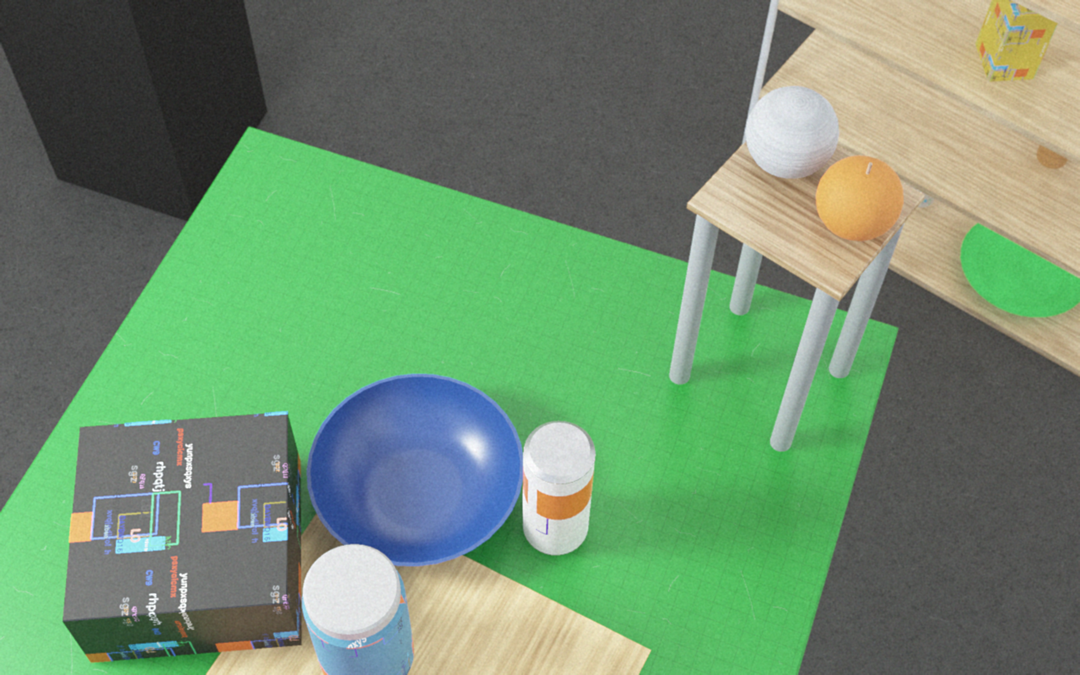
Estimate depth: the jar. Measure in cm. 100.2 centimetres
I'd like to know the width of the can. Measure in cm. 5.1 centimetres
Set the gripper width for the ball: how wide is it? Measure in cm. 6.5 centimetres
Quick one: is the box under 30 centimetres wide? yes
